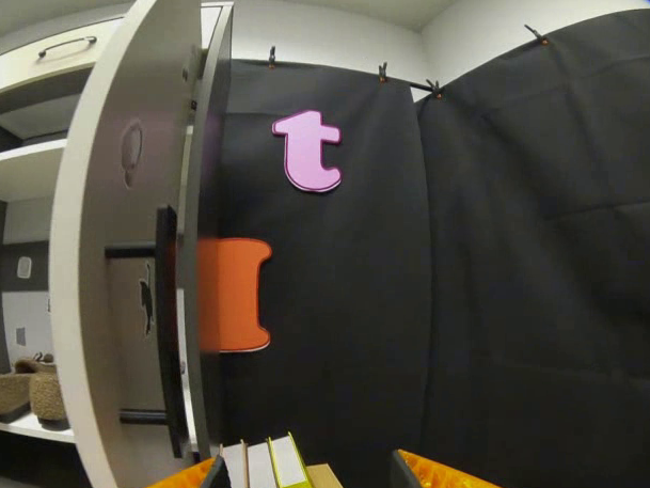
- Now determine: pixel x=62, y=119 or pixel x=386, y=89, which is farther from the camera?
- pixel x=386, y=89
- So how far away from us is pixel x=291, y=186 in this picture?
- 92.2 centimeters
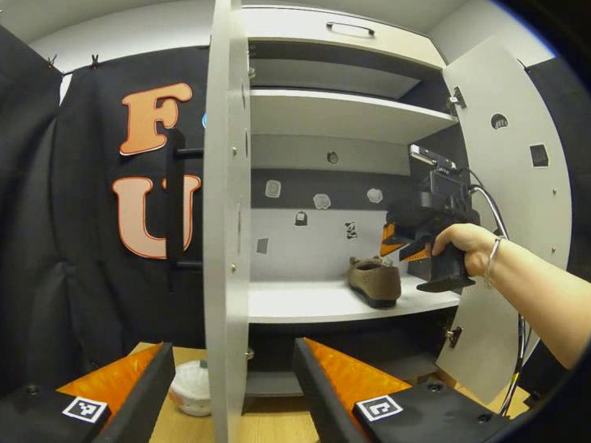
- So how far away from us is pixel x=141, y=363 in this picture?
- 9.8 centimeters
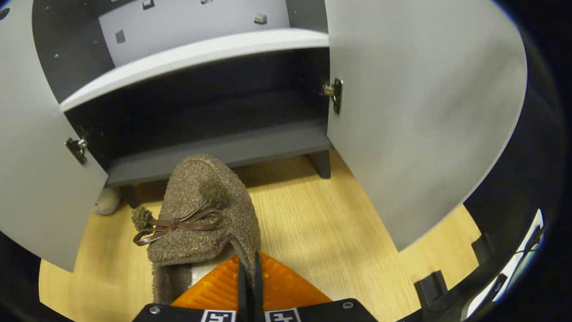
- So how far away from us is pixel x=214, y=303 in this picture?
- 7.4 centimeters
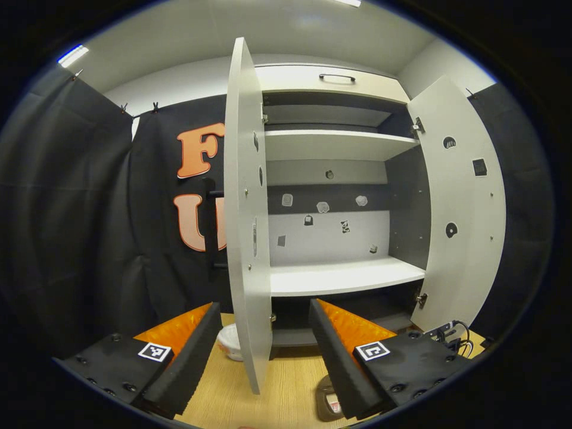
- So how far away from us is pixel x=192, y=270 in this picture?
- 86.5 centimeters
